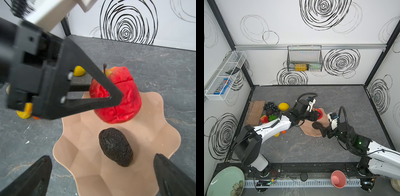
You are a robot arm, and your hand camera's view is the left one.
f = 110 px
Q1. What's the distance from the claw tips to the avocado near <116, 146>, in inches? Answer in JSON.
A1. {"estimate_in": 4.9}

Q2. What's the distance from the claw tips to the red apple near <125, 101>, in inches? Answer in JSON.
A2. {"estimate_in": 2.6}

